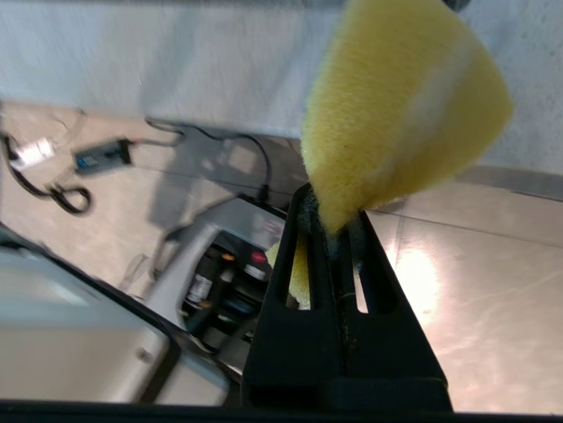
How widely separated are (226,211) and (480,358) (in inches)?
35.10

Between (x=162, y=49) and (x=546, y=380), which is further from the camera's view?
(x=546, y=380)

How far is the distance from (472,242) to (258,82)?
3.319ft

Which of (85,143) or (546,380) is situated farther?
(85,143)

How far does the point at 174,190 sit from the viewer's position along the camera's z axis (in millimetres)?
1399

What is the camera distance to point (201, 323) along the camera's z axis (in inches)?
39.77

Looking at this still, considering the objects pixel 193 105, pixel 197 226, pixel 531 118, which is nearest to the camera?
pixel 531 118

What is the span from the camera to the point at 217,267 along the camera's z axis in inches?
43.85

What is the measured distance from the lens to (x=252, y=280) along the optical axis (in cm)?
107.2

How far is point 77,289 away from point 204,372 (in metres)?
0.16

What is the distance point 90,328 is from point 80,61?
0.838 ft

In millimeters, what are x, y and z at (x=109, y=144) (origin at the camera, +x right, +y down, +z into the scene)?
(-646, -252, 1423)

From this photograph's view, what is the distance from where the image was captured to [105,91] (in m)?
0.37

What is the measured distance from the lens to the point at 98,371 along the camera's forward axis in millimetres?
343

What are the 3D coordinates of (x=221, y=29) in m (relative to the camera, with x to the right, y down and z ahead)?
(-0.052, -0.158, 0.328)

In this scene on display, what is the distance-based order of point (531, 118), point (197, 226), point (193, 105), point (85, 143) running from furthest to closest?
point (85, 143) → point (197, 226) → point (193, 105) → point (531, 118)

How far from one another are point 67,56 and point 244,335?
0.79m

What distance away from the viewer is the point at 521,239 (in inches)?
42.41

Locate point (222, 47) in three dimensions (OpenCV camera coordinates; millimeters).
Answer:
(-51, -143, 330)

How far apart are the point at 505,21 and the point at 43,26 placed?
0.43 meters

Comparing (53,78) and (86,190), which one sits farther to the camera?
(86,190)

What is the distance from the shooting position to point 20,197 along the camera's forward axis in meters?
1.60

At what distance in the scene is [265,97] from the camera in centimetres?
32.2
